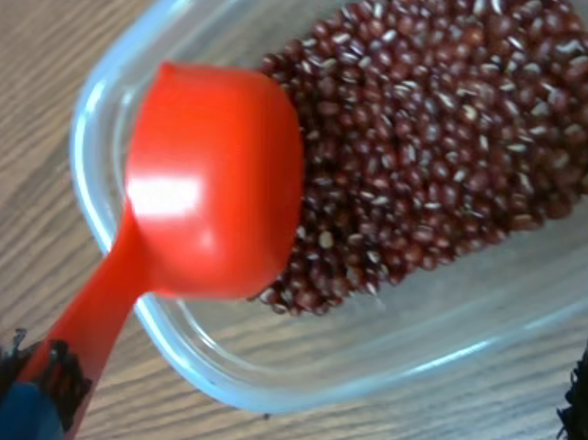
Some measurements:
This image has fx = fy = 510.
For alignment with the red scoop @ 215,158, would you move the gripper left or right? left
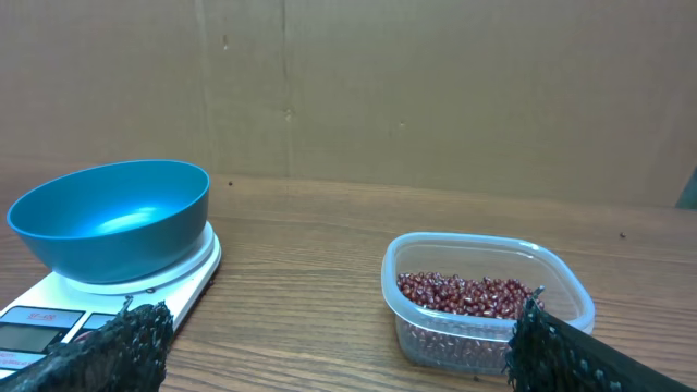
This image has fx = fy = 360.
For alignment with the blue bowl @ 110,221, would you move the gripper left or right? left
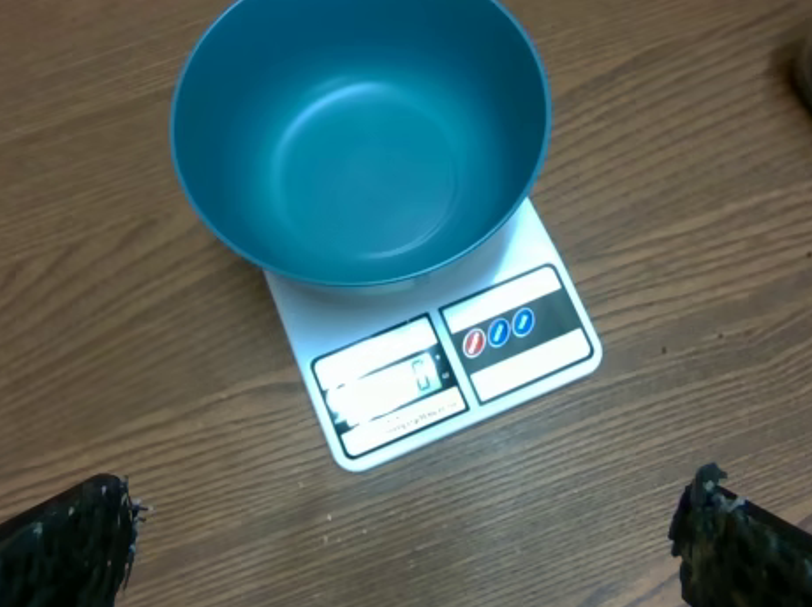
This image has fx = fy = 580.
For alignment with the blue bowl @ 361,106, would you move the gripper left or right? left
